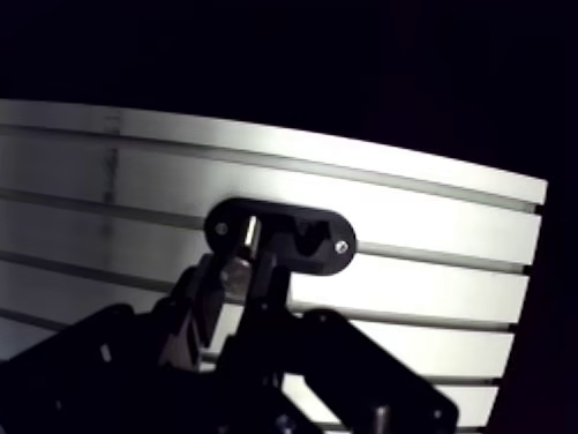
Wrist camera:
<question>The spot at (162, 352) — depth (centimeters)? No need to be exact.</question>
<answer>Close to 11 centimeters.</answer>
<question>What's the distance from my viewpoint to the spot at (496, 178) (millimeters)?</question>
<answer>It's roughly 307 millimeters from the lens.</answer>
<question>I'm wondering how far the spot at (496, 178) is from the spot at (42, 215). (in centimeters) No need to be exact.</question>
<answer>It's about 35 centimeters.</answer>
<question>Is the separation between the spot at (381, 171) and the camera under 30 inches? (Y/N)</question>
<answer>Y.</answer>
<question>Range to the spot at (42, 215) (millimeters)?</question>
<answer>It's roughly 302 millimeters from the lens.</answer>
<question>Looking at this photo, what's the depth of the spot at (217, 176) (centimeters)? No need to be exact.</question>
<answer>The spot at (217, 176) sits about 30 centimeters away.</answer>
